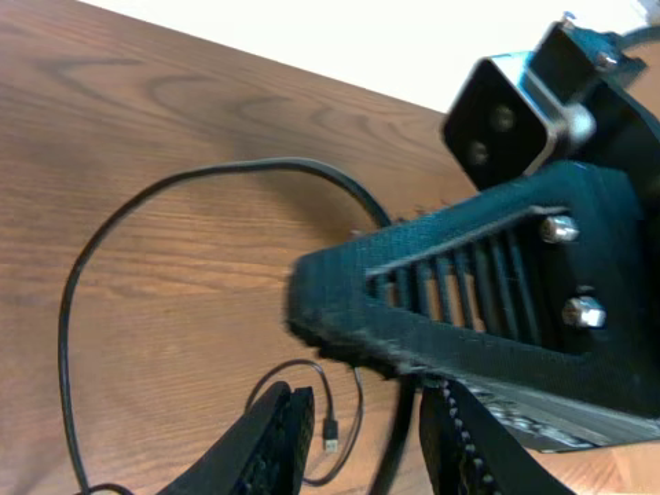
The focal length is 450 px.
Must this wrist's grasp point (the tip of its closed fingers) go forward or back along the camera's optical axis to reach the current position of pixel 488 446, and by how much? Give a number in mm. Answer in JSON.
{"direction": "back", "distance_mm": 30}

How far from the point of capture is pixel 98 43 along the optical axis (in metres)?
0.522

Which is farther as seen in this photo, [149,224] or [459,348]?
[149,224]

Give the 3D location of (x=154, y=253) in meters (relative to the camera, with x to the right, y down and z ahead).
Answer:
(-0.178, 0.006, 0.472)

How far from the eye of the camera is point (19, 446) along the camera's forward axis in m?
0.361

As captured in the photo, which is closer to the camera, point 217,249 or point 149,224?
point 149,224

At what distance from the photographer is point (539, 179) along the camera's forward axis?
108 mm

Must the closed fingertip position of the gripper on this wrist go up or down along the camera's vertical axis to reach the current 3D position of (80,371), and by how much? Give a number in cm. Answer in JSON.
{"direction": "down", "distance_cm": 7.3}

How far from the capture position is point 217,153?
1.839ft

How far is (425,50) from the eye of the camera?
72.0 centimetres

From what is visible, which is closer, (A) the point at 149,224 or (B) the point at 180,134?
(A) the point at 149,224

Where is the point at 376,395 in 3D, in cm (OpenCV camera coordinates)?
(5.9, 18.8, 56.6)

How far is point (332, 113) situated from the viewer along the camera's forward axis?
712 mm

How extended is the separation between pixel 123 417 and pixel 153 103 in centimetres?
34.1

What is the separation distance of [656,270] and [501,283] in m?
0.038

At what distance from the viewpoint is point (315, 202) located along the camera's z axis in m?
0.625

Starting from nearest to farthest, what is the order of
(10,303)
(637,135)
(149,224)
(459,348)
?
1. (459,348)
2. (637,135)
3. (10,303)
4. (149,224)

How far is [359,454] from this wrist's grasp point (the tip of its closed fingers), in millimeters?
476

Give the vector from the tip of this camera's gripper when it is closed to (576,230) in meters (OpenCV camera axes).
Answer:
(0.052, -0.038, 0.007)

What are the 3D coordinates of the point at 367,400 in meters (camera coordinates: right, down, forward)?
(0.048, 0.192, 0.556)

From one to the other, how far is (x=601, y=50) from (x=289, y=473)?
0.157m

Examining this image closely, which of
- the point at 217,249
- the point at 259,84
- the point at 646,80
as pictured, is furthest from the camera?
the point at 646,80

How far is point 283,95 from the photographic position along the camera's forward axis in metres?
0.663

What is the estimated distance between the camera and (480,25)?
0.691 meters

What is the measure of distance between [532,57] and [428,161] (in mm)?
696

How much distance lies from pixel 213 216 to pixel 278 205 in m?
0.092

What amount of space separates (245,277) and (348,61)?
39.9 centimetres
